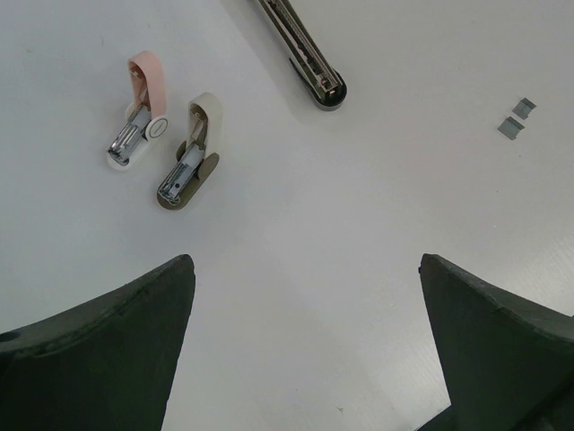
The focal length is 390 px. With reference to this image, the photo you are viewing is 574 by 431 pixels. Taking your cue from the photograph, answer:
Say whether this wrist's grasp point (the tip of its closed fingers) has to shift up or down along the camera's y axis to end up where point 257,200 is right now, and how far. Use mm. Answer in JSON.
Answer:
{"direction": "up", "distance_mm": 32}

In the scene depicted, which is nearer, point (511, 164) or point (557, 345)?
point (557, 345)

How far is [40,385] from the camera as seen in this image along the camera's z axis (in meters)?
0.067

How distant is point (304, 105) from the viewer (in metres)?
0.352

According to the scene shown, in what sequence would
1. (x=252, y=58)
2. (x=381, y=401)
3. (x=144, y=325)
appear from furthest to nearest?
1. (x=252, y=58)
2. (x=381, y=401)
3. (x=144, y=325)

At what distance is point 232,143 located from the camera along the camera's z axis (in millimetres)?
355

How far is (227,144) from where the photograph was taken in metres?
0.356

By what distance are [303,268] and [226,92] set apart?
0.574 ft

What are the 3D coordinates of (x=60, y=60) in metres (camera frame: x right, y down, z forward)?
(-0.214, -0.147, 0.380)

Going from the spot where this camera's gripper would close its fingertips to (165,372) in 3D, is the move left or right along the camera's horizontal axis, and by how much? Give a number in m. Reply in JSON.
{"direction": "left", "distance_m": 0.045}

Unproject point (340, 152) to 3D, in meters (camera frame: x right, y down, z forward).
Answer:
(0.048, -0.056, 0.344)

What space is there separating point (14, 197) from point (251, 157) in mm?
223

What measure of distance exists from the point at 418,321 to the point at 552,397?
0.271m

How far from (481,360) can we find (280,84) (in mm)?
309

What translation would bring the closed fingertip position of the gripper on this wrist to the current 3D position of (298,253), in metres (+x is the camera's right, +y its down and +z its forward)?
(0.002, 0.015, 0.190)

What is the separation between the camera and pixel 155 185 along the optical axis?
1.177 feet

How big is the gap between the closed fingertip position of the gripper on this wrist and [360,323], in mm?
201

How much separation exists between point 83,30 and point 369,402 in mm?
430

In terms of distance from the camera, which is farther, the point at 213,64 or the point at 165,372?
the point at 213,64

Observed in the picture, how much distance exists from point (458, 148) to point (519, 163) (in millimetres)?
55

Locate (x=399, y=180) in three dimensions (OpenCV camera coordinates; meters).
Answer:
(0.100, -0.031, 0.336)

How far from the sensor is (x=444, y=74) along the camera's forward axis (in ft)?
1.119

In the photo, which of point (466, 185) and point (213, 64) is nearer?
point (466, 185)

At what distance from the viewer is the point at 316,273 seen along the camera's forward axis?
336 millimetres

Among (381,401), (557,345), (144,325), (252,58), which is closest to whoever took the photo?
(557,345)

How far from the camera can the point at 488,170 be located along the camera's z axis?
0.329m

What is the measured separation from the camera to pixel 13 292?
0.363 metres
